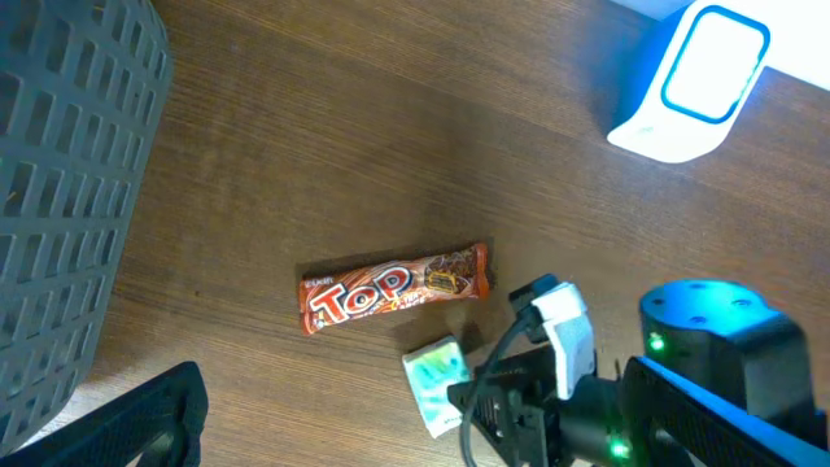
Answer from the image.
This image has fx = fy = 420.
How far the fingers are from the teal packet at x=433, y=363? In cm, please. 31 centimeters
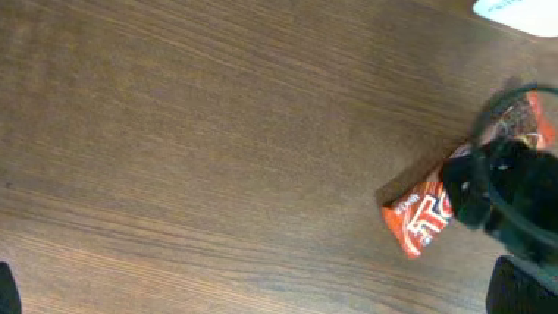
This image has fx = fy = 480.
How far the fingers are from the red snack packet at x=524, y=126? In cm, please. 41 centimeters
